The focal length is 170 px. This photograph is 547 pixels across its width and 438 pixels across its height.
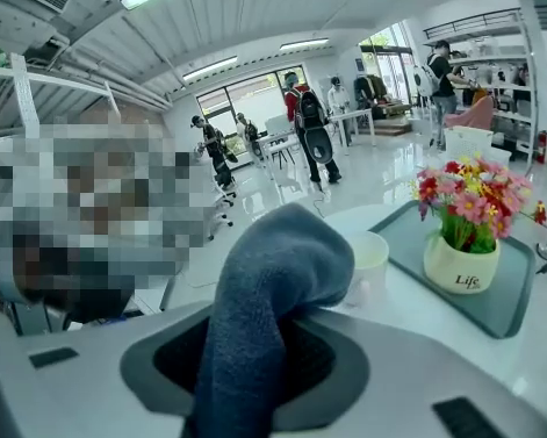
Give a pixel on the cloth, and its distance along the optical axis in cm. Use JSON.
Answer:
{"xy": [267, 292], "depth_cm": 7.1}

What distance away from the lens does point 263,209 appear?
2.221 meters

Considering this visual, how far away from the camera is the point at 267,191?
2.690 meters

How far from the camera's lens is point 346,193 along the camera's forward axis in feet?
6.397

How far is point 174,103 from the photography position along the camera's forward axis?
3419 millimetres

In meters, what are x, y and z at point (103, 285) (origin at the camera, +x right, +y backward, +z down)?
(-0.109, -0.080, 0.046)

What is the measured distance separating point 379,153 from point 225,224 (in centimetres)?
265.3

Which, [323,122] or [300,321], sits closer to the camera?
[300,321]

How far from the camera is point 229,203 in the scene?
2613 mm

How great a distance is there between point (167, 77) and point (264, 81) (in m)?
2.409

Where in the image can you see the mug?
[372,259]

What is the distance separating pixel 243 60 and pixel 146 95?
2390 millimetres

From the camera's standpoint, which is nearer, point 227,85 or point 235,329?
point 235,329

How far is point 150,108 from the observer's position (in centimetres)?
291.9

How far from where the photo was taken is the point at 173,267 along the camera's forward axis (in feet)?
0.375

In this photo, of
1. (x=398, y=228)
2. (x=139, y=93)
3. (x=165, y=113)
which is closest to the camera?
(x=398, y=228)

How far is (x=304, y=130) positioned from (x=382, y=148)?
6.340ft

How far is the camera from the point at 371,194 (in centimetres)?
178.7

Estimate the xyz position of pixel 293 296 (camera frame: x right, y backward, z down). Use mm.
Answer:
(10, -78, 36)
